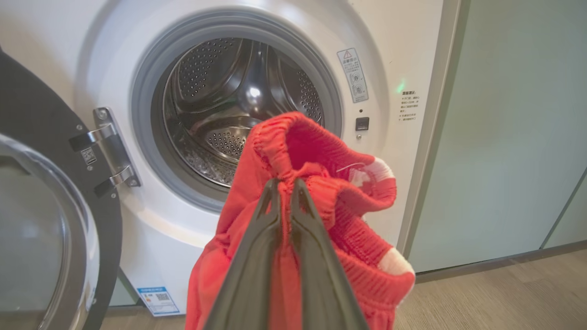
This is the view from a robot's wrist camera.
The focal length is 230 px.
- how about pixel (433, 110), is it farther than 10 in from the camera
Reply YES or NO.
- YES
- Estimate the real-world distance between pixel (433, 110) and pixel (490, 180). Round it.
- Roughly 9 in in a straight line.
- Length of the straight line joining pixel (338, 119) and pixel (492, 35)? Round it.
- Just about 10 in.
